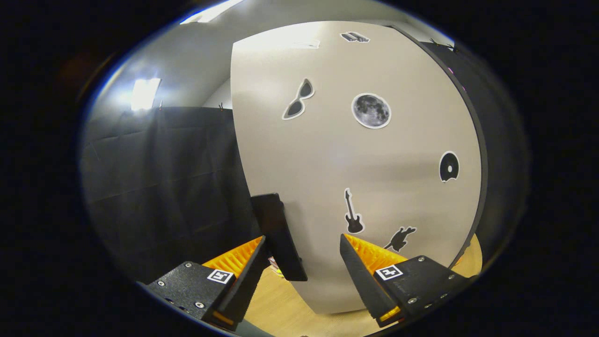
The camera sees the surface at (243, 261) at a depth of 3.7 in.
The depth of the surface at (404, 269) is 2.4 in.
From where the picture was taken, the surface at (219, 93) is about 75.0 in away.
